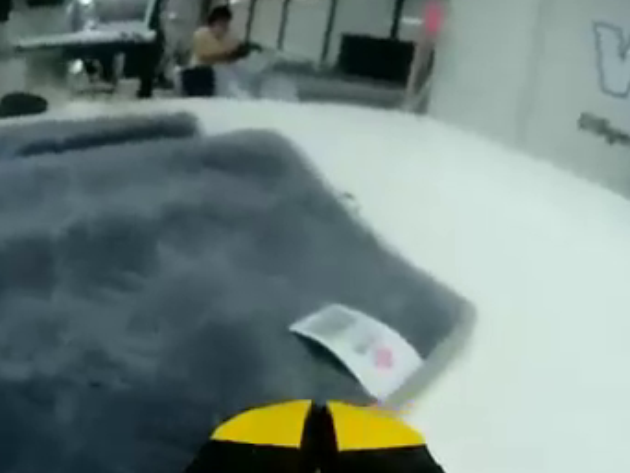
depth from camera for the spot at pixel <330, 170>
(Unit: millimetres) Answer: approx. 408 millimetres
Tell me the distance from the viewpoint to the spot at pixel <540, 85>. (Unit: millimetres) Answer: approx. 2245 millimetres
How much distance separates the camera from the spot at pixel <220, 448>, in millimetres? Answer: approx. 82 millimetres
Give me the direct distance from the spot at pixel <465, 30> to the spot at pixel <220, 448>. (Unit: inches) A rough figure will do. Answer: approx. 122 inches
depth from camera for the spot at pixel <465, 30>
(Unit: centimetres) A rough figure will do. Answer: approx. 247 centimetres
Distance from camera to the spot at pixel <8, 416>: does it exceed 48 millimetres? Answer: yes
